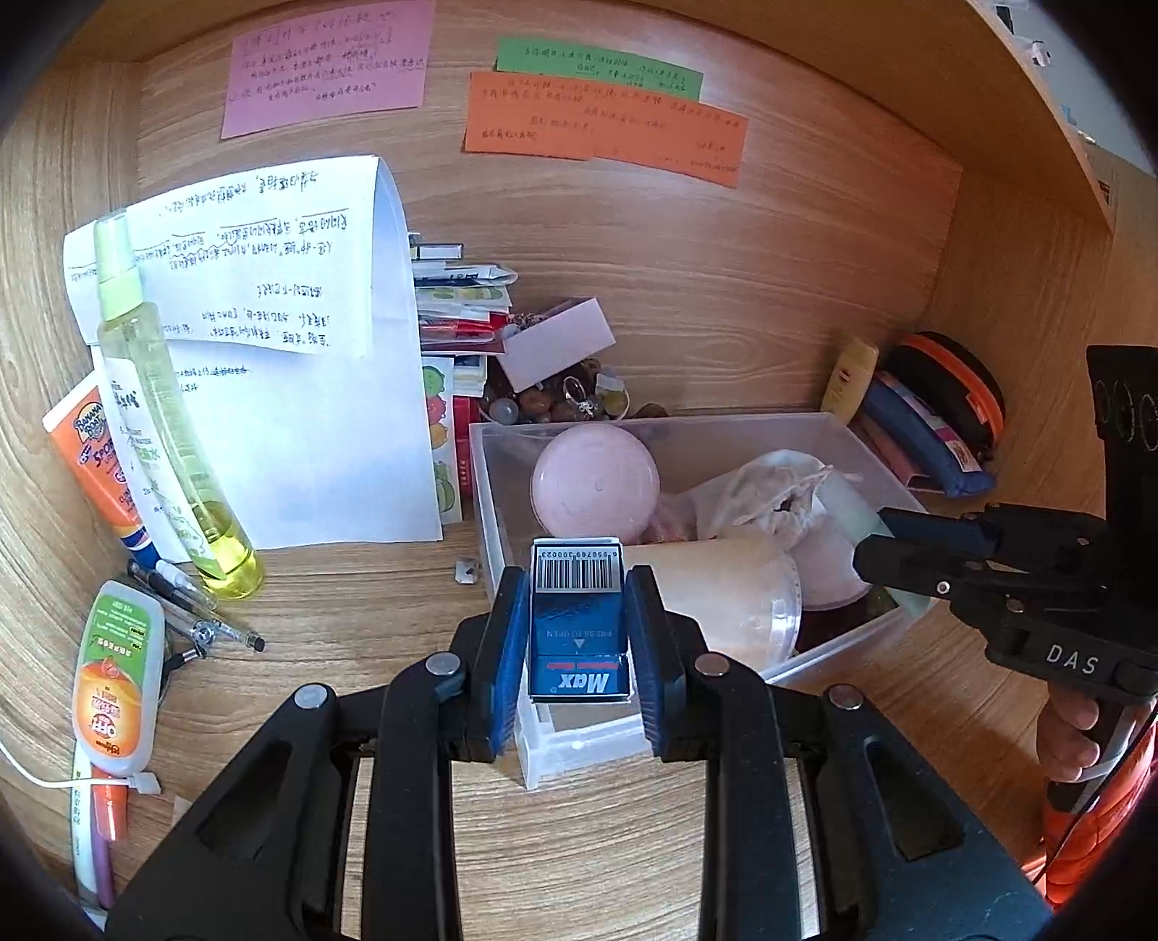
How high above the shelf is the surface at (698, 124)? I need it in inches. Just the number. 10.0
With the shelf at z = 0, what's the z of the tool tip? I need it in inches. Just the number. 3.9
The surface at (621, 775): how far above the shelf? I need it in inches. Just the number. 0.0
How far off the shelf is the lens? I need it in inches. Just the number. 8.2
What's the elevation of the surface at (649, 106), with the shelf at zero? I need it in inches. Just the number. 10.2
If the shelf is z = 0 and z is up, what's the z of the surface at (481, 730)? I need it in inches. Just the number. 5.1
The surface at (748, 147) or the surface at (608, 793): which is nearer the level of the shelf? surface at (608, 793)
